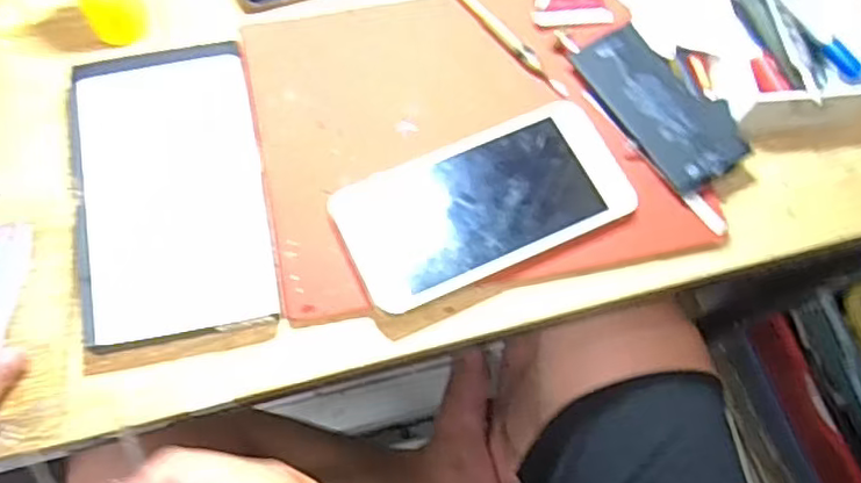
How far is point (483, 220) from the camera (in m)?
0.385
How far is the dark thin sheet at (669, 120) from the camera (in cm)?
40.8
